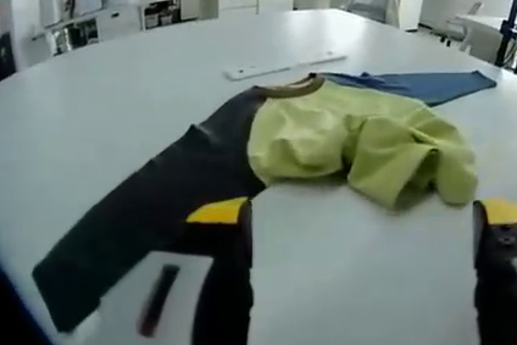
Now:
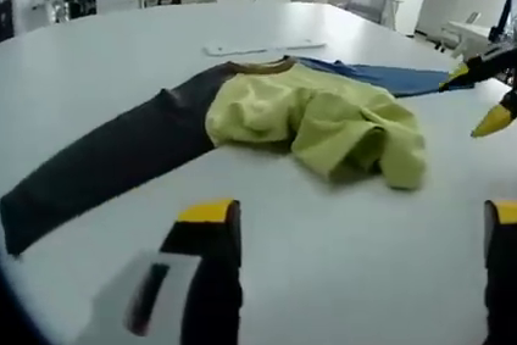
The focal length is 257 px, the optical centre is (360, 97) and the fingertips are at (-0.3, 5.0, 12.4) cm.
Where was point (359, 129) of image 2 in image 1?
[416, 154]
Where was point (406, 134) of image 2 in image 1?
[458, 151]
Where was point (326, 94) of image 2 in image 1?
[376, 120]
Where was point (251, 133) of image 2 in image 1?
[306, 169]
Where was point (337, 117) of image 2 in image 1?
[390, 143]
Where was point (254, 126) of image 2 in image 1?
[309, 162]
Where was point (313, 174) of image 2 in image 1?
[375, 204]
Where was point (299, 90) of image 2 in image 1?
[346, 118]
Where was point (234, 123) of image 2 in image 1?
[285, 160]
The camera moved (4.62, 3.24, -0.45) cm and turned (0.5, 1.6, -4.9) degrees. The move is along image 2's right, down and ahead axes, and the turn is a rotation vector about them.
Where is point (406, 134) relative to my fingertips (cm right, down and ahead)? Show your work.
In image 1: (458, 151)
Lens distortion: too large to triangulate
Estimated depth ≈ 26.9 cm
Right of the camera ≈ 4.9 cm
Down from the camera ≈ 4.0 cm
Offset = (right, down, depth) - fingertips = (4.9, 4.0, 26.9) - (-0.3, 5.0, 12.4) = (5.2, -1.0, 14.5) cm
Would closing now pinch that exact spot? no
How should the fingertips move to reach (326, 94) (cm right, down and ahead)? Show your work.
In image 1: (376, 120)
Lens distortion: small
Without the rotation = (376, 120) rotated by (-0.5, -1.6, 4.9) degrees = (367, 123)
Parallax in x = 367 - 326 = 41 px
Pixels from centre = 367 - 360 = 7 px
Depth = (focal length · move right - pixels from centre · move ahead) / parallax = (257 · 4.62 - 7 · (-0.45)) / 41 = (1187.34 - (-3.15)) / 41 = 1190.49 / 41 = 29.0 cm
Right of the camera = (x - centre x) · depth / focal length = (326 - 360) · 29.0 / 257 = -3.8 cm
Down from the camera = (y - centre y) · depth / focal length = (94 - 97) · 29.0 / 257 = -0.3 cm
Offset = (right, down, depth) - fingertips = (-3.8, -0.3, 29.0) - (-0.3, 5.0, 12.4) = (-3.5, -5.3, 16.6) cm
Would closing now pinch that exact spot? no
